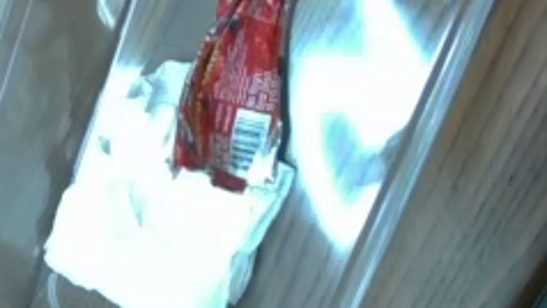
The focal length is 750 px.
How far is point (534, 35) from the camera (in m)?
0.334
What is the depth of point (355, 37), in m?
0.363
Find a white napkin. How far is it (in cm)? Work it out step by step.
Position in the image: (157, 235)
Opposite edges: (80, 161), (259, 240)
Apparent size = √((259 − 80)² + (240 − 161)²) = 196 px
Real size ≈ 11.1 cm
Distance = focal length × real size ÷ apparent size = 750 × 11.1 ÷ 196 = 42.5 cm
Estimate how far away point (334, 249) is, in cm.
37.6
